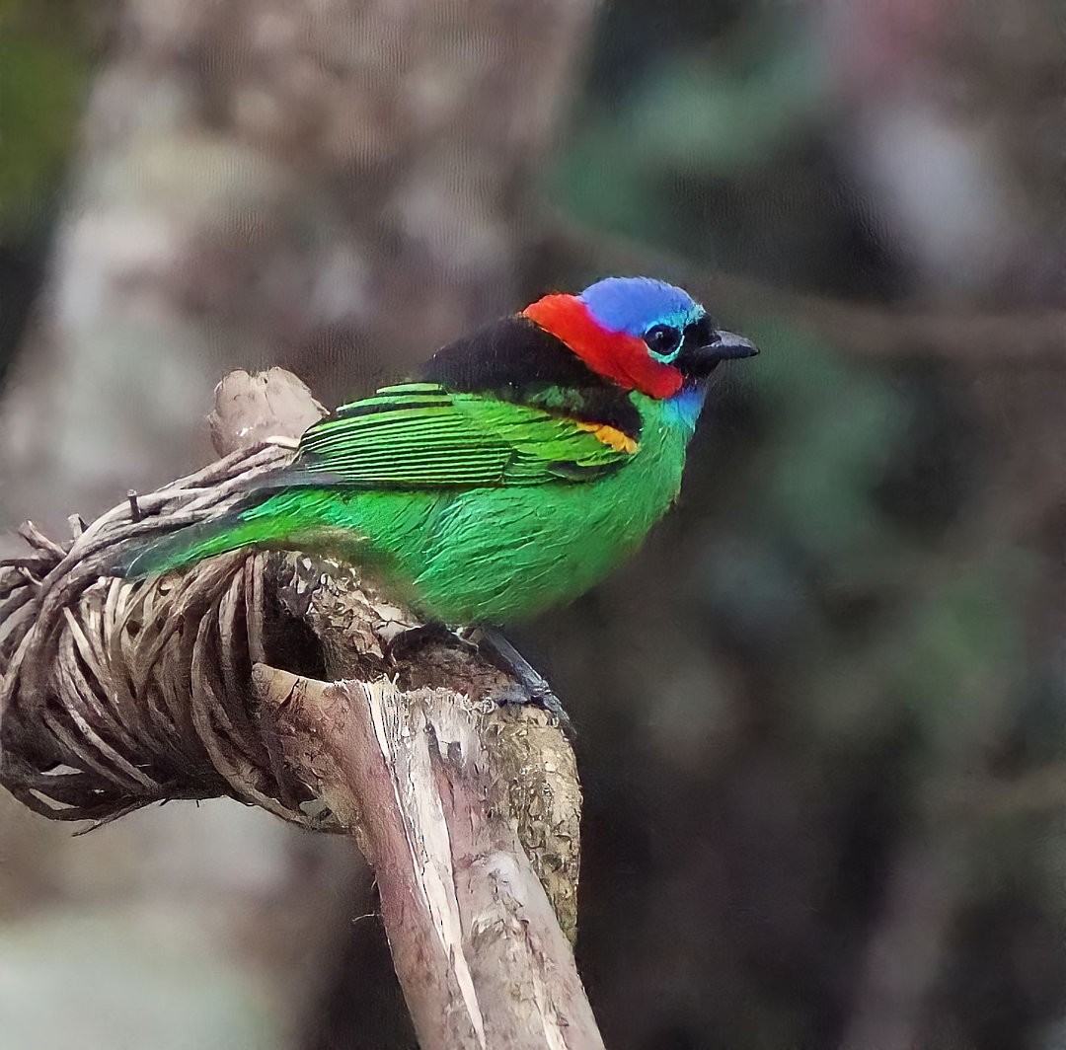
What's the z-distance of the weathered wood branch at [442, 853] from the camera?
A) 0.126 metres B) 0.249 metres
B
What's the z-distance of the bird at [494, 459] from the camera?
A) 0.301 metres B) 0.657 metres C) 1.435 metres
A
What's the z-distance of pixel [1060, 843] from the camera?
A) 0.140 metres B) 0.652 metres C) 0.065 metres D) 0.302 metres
D
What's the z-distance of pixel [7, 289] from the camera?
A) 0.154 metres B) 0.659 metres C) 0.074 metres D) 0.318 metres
D
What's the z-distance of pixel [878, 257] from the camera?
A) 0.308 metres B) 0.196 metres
A
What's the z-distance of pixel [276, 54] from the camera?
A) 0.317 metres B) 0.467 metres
A
